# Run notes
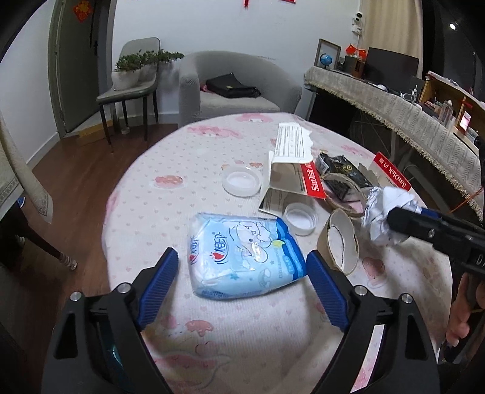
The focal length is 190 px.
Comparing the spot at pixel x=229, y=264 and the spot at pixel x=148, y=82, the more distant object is the spot at pixel x=148, y=82.
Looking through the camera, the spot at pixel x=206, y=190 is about 17.8 cm away.
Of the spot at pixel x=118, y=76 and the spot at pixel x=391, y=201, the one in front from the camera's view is the spot at pixel x=391, y=201.
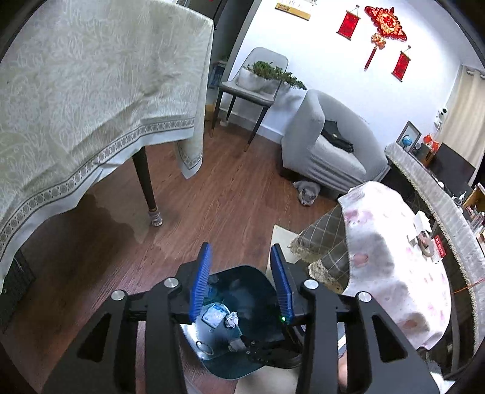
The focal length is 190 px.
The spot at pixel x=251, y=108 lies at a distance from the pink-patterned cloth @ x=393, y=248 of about 170.4 cm.
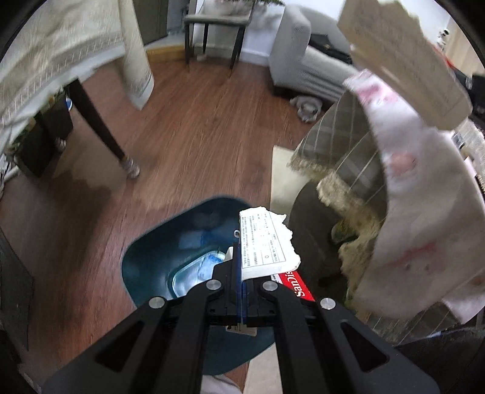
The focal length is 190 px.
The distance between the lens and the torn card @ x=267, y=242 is 10.8 cm.
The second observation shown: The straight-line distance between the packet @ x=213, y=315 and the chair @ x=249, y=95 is 128.4 cm.
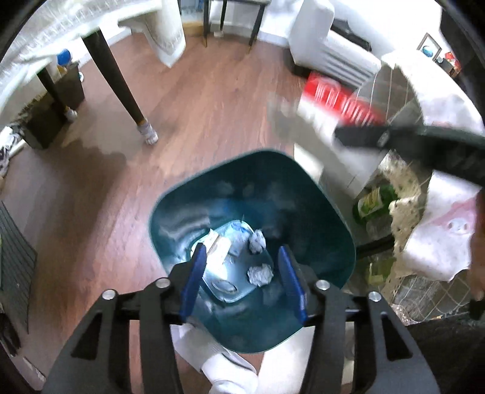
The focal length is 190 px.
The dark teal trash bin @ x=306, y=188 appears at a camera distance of 27.2 cm.
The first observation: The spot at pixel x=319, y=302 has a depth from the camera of 11.1 cm.
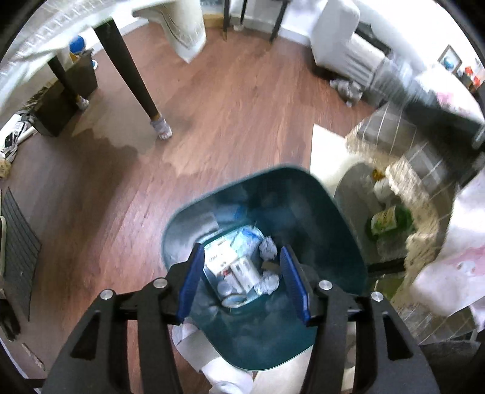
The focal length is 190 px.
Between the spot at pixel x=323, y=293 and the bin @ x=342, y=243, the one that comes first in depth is the spot at pixel x=323, y=293.
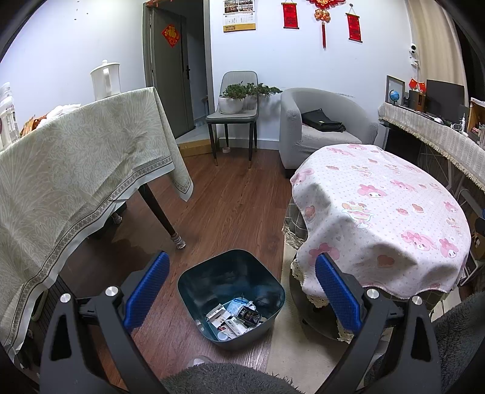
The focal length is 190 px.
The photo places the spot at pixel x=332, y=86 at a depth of 136.2 cm.
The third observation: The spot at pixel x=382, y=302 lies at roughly 13.8 cm from the camera.
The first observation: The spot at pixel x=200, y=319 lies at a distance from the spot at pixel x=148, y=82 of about 148.7 cm.
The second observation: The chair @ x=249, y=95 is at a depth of 115.0 cm.
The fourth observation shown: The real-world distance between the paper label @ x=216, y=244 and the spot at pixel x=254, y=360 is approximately 34.0 cm.
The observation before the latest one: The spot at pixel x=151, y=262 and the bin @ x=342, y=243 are 43.5 cm apart.
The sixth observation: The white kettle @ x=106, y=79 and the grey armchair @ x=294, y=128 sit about 106.6 cm from each other.
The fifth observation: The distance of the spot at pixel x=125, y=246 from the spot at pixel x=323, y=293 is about 50.6 cm.
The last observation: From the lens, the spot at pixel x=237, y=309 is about 59.9 cm away.
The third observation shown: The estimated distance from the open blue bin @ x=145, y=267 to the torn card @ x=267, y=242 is 27.8 cm.
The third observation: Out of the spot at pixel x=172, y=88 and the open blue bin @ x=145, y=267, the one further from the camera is the spot at pixel x=172, y=88.
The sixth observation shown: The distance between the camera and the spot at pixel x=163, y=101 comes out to 205.5 cm.
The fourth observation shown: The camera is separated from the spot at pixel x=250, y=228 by 49.2 cm.
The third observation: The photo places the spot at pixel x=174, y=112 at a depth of 79.0 cm.
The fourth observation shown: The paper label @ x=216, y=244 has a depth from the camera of 42.9 cm.
